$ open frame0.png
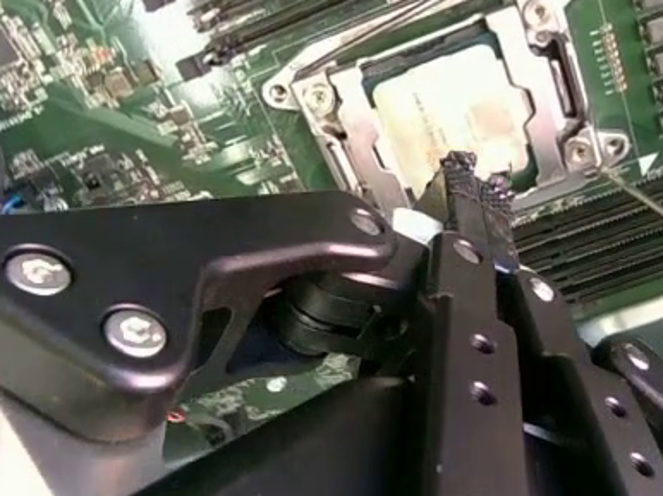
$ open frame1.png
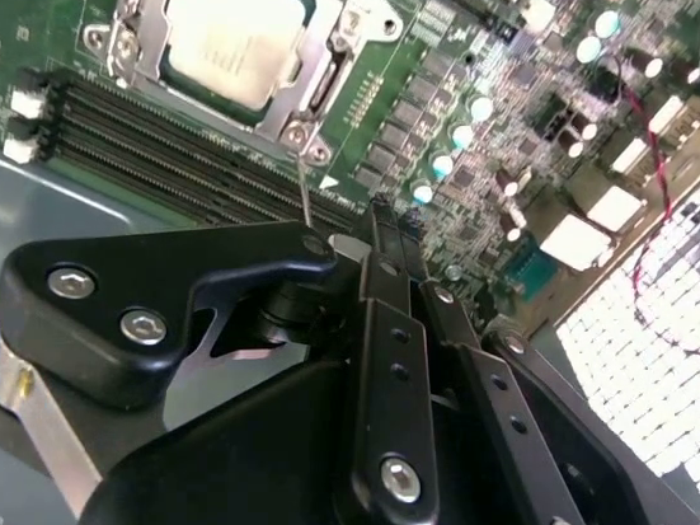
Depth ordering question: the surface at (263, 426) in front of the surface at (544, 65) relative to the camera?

Yes.

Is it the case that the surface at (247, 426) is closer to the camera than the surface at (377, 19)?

Yes.

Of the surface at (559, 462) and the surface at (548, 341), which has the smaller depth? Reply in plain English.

The nearer to the camera, of the surface at (559, 462) and the surface at (548, 341), is the surface at (559, 462).

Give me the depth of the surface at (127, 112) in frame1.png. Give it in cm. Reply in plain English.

The image puts the surface at (127, 112) in frame1.png at a depth of 19.9 cm.

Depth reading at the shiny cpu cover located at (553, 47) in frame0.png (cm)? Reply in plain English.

By my estimate, the shiny cpu cover located at (553, 47) in frame0.png is 19.9 cm from the camera.

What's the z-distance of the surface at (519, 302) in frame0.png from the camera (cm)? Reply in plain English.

The surface at (519, 302) in frame0.png appears at a camera distance of 11.5 cm.

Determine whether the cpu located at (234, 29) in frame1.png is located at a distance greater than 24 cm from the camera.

No.

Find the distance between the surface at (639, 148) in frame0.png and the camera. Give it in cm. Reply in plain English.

The estimated depth of the surface at (639, 148) in frame0.png from the camera is 21.3 cm.

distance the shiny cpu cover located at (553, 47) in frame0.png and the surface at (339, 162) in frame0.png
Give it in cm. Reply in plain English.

The distance from the shiny cpu cover located at (553, 47) in frame0.png to the surface at (339, 162) in frame0.png is 7.5 cm.

